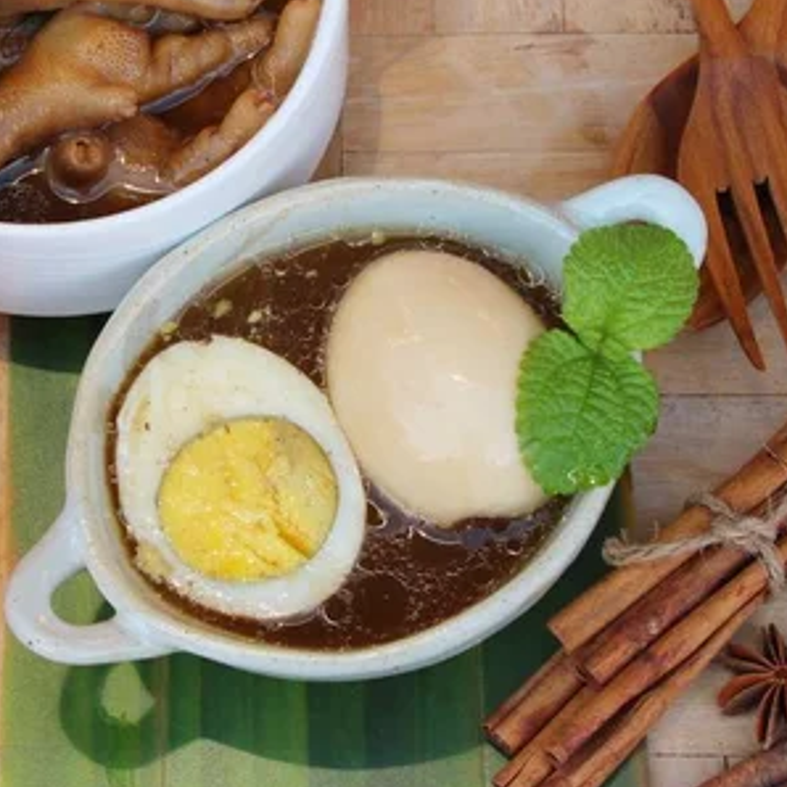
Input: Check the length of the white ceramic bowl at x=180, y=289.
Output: 15.0 centimetres
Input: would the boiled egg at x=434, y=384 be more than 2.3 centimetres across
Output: Yes
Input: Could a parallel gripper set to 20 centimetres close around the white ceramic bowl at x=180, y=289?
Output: Yes
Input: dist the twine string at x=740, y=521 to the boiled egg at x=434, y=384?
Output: 6.7 centimetres
